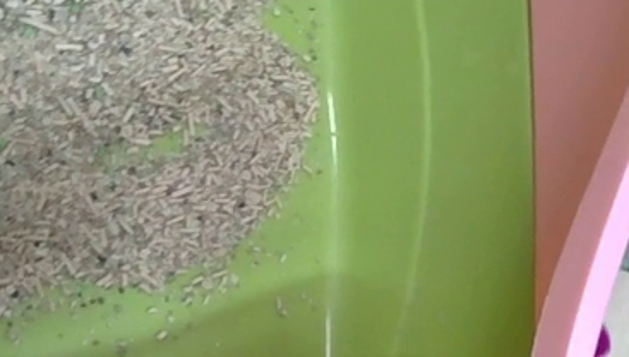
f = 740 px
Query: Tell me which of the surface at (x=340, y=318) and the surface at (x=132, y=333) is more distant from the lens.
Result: the surface at (x=340, y=318)
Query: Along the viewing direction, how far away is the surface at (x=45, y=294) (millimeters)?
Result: 209 mm
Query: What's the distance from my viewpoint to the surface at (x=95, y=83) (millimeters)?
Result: 222 mm
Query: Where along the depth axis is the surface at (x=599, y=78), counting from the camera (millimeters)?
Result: 194 mm
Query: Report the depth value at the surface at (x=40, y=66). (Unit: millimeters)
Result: 213 mm
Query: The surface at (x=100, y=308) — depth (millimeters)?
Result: 218 mm
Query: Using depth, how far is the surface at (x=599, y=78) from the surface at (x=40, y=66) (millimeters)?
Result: 153 mm
